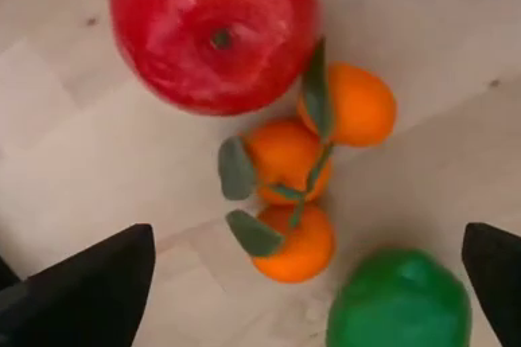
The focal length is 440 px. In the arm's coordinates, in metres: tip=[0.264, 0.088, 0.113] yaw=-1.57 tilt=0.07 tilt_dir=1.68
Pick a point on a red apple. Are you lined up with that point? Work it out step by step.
Red apple: pixel (213, 15)
Where the gripper would land: (305, 139)
Error right in the picture ≈ -0.030 m
Error up in the picture ≈ 0.053 m
Picture right, in the arm's axes = (cos(yaw), sin(yaw)) = (cos(-1.57), sin(-1.57)) = (0.001, -1.000)
Picture up, in the arm's axes = (-sin(yaw), cos(yaw)) = (1.000, 0.001)
Move = error right × picture right + error up × picture up = -0.030 × (0.001, -1.000) + 0.053 × (1.000, 0.001) = (0.053, 0.030) m
Goal = tip + move = (0.264, 0.088) + (0.053, 0.030) = (0.317, 0.118) m
Distance to move = √(0.053² + 0.030²) = 0.061 m
Lined up (within 0.02 m)? 0.061 ≥ 0.02, so no
